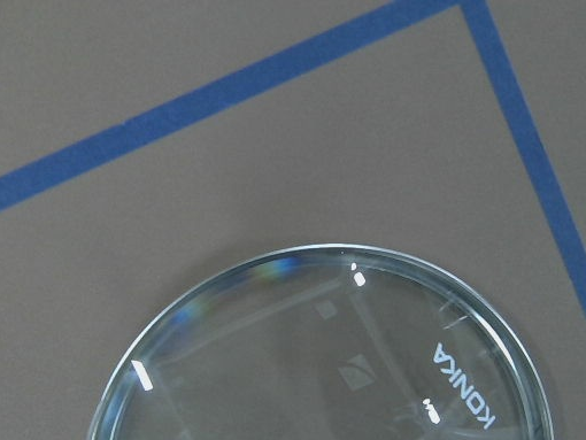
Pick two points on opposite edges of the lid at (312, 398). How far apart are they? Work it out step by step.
Physical size ≈ 17.4 cm
Endpoints: (102, 398), (544, 398)
Apparent size = 544 − 102 = 442 px
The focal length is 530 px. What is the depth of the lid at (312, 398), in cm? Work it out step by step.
Depth = focal length × physical size ÷ apparent size = 530 × 17.4 ÷ 442 = 20.9 cm
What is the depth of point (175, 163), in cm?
19.1
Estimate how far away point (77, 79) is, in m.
0.183
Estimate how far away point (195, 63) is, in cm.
18.9
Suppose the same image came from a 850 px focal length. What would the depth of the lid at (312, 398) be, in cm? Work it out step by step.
Depth = focal length × physical size ÷ apparent size = 850 × 17.4 ÷ 442 = 33.5 cm
